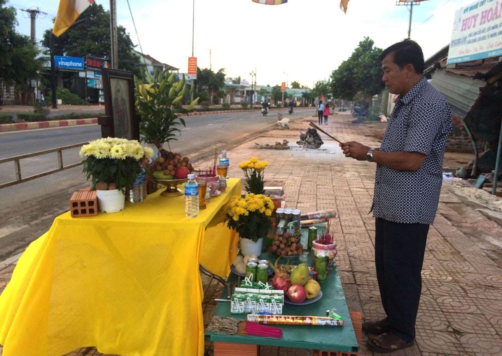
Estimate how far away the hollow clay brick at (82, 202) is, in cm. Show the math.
Edges: (87, 187), (87, 216)
Physical size ≈ 17.1 cm
Size in the image = 216 − 187 = 29 px
Focal length ≈ 380 px
Distance from the camera = focal length × physical size / size in the image = 380 × 17.1 / 29 = 224.1 cm
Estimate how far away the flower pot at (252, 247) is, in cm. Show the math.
Edges: (239, 246), (262, 246)
Physical size ≈ 17.7 cm
Size in the image = 262 − 239 = 23 px
Distance from the camera = focal length × physical size / size in the image = 380 × 17.7 / 23 = 292.4 cm
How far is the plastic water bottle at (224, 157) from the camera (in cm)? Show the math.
Edges: (224, 149), (222, 166)
Physical size ≈ 15.1 cm
Size in the image = √((224 − 222)² + (166 − 149)²) = 17 px
Distance from the camera = focal length × physical size / size in the image = 380 × 15.1 / 17 = 337.5 cm
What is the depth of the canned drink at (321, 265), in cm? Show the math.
Edges: (321, 252), (321, 281)
Physical size ≈ 20.5 cm
Size in the image = 281 − 252 = 29 px
Distance from the camera = focal length × physical size / size in the image = 380 × 20.5 / 29 = 268.6 cm
